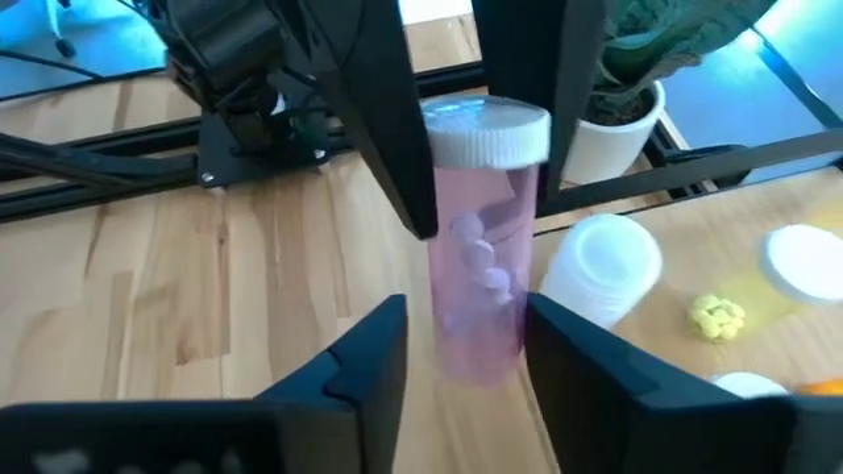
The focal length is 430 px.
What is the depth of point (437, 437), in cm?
30.7
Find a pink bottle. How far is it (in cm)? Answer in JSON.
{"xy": [488, 131], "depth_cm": 8.0}
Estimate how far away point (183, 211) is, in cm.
40.9
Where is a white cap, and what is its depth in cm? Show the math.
Location: (800, 262)
Endpoints: (800, 224), (800, 302)
Apparent size = 302 - 224 = 78 px
Real size ≈ 2.6 cm
Depth = focal length · real size / apparent size = 430 · 2.6 / 78 = 14.3 cm
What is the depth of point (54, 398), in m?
0.328
